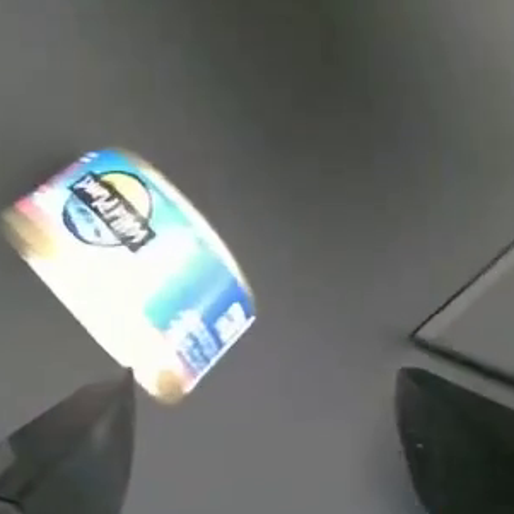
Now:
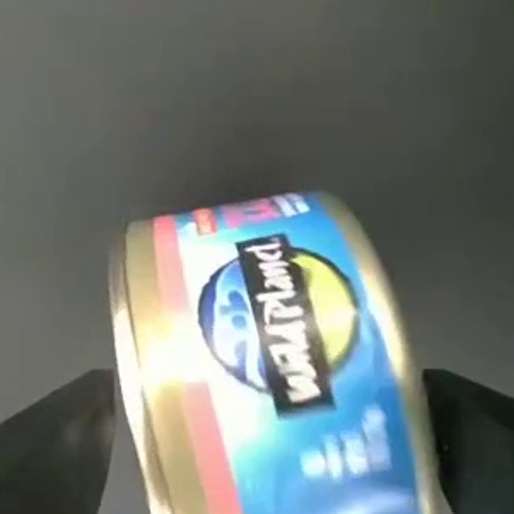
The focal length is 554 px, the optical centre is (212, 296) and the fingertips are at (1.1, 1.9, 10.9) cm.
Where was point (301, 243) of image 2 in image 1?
[102, 170]
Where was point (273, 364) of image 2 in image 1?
[116, 230]
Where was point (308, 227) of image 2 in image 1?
[102, 162]
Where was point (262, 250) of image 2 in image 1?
[82, 183]
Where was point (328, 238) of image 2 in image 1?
[116, 161]
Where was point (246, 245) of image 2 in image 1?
[73, 185]
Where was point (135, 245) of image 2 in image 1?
[10, 216]
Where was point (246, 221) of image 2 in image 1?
[67, 175]
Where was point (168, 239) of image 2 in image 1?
[28, 205]
